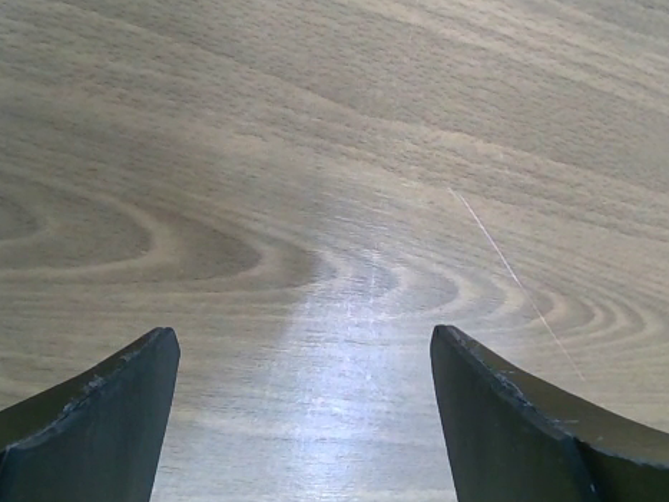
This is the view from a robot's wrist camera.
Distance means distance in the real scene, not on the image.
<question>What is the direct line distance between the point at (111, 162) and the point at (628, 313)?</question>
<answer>approximately 21.5 centimetres</answer>
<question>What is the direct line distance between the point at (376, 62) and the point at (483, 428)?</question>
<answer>approximately 13.3 centimetres</answer>
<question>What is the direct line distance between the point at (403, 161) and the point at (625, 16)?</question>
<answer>approximately 11.1 centimetres</answer>
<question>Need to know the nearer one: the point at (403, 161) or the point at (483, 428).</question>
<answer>the point at (483, 428)</answer>
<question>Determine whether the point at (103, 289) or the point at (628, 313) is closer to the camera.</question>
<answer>the point at (103, 289)</answer>
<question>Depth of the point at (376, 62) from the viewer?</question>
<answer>approximately 19.5 centimetres</answer>
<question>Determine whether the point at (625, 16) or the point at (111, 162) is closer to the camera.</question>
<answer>the point at (111, 162)</answer>
